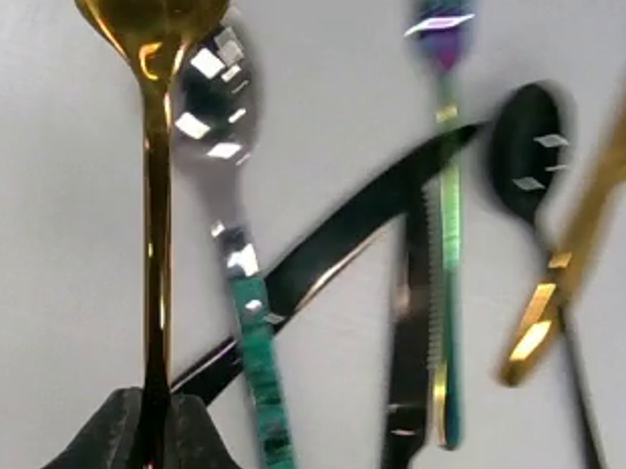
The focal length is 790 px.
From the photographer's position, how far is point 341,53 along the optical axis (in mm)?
308

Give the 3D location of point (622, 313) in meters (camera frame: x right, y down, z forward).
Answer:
(0.132, 0.035, 0.360)

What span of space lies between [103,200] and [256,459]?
0.12 m

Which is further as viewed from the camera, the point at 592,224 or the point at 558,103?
the point at 592,224

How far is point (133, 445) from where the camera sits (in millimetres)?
116

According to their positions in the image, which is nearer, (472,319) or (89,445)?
(89,445)

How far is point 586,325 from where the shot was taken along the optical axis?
354mm

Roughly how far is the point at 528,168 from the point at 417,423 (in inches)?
4.27

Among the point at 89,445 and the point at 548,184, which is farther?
the point at 548,184

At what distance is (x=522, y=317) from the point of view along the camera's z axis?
342 millimetres

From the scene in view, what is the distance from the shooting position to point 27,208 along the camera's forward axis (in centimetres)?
26.7

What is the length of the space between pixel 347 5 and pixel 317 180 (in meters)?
0.07

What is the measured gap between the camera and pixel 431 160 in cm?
32.1

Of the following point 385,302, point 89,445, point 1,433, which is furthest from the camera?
point 385,302

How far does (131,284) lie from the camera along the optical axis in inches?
11.07

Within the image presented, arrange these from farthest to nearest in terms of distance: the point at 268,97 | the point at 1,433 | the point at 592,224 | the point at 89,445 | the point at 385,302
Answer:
the point at 592,224 → the point at 385,302 → the point at 268,97 → the point at 1,433 → the point at 89,445

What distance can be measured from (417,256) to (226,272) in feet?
0.26

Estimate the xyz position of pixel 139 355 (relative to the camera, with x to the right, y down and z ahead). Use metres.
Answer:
(-0.064, 0.044, 0.283)

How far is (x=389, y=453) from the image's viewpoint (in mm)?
321

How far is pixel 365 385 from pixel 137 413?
7.68 inches

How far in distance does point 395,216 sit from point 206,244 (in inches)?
3.01

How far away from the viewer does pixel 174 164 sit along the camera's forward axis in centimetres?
27.6

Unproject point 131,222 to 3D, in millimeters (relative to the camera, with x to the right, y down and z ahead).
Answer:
(-65, -4, 280)
